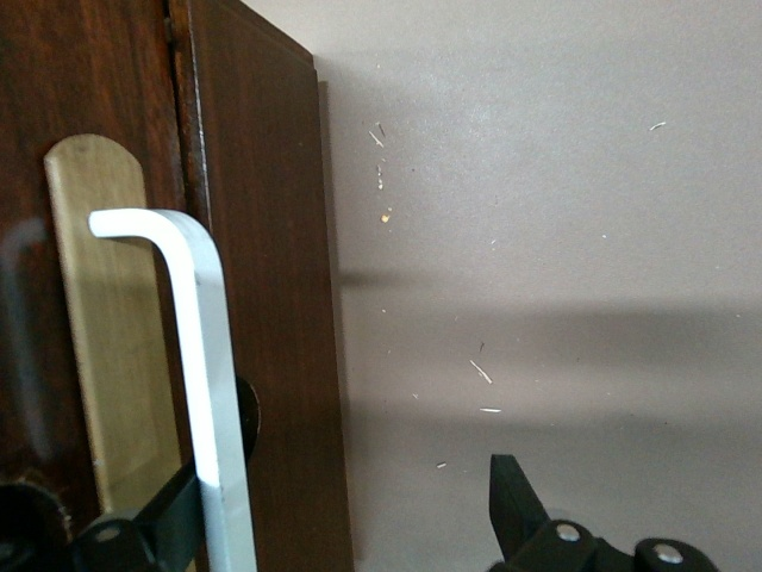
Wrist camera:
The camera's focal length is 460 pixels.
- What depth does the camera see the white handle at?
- Estimated at 11.9 centimetres.
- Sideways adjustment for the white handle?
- Something like 4.1 centimetres left.
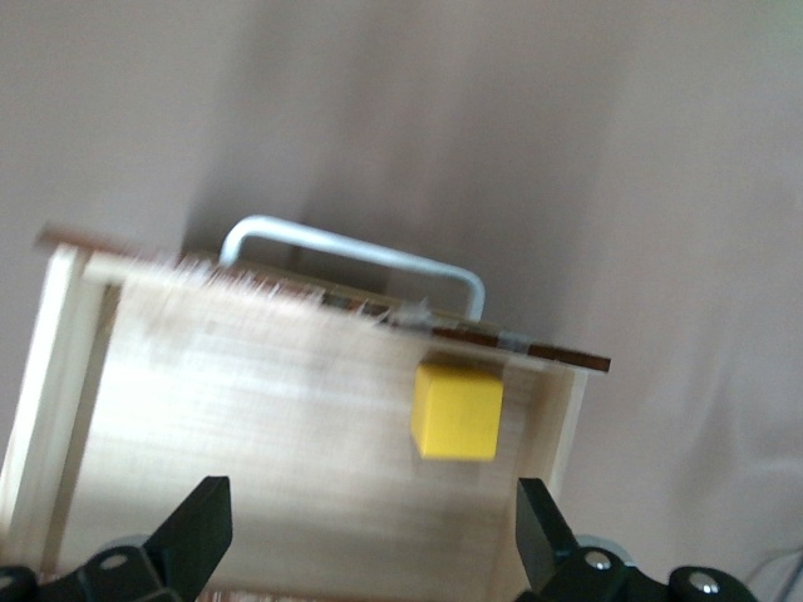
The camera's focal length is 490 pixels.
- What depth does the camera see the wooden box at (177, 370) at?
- Estimated at 31.7 centimetres.
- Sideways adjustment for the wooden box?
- Something like 13.9 centimetres left.
